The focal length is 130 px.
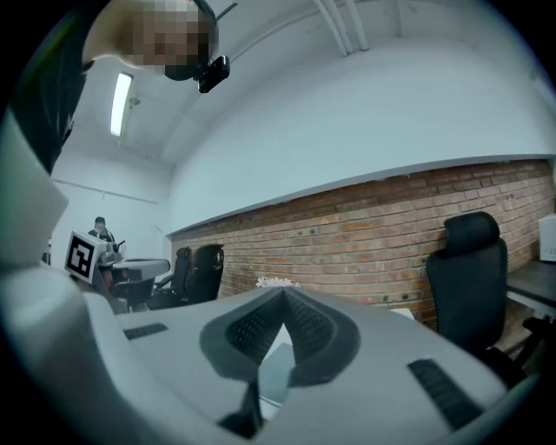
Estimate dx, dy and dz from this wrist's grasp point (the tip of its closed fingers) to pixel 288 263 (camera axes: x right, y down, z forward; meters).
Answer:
(0.051, 0.238, 0.752)

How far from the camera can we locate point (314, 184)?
27.33 inches

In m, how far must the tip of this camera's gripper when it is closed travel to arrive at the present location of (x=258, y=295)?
0.021

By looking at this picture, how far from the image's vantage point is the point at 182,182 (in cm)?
200.3

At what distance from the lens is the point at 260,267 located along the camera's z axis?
97.6cm

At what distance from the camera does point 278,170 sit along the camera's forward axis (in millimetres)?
842

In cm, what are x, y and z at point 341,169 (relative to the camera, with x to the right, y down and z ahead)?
(31.2, -27.3, 62.5)

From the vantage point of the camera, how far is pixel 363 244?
2.105 feet

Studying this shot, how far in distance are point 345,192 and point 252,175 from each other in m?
0.683

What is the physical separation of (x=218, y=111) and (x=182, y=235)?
221.7 cm

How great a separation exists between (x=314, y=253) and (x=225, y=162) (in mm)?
1219

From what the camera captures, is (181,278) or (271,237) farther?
(181,278)

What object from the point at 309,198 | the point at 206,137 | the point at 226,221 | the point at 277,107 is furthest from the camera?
the point at 206,137

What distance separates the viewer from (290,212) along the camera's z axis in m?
0.913

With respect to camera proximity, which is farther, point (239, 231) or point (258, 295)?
point (239, 231)

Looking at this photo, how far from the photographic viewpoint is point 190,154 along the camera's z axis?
2084 millimetres

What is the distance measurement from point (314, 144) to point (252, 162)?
52.0cm

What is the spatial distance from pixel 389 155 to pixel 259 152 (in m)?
0.889

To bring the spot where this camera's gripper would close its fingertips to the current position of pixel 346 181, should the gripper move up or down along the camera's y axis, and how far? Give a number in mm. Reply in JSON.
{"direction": "up", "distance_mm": 264}

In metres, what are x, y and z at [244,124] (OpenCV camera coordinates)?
(-0.406, -1.033, 1.186)

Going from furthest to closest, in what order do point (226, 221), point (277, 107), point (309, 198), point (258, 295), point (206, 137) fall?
point (206, 137) > point (226, 221) > point (277, 107) > point (309, 198) > point (258, 295)

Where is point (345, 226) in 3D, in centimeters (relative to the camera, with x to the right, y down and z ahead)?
(36.3, 3.2, 70.9)

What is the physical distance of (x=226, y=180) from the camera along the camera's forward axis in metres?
1.161

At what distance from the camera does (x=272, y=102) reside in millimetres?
1015

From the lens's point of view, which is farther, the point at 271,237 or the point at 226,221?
the point at 226,221

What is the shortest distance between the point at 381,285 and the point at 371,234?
0.284m

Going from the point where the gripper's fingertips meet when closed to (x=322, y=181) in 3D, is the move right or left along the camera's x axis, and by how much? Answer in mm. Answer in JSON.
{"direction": "right", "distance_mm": 225}
